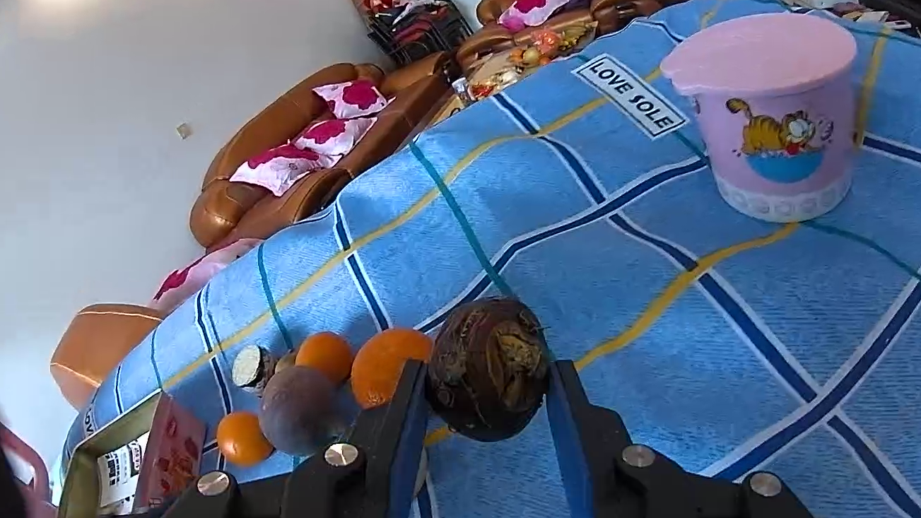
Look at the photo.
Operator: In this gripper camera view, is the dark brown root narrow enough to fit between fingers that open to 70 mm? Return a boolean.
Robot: true
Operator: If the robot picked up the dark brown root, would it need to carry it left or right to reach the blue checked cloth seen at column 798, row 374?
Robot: right
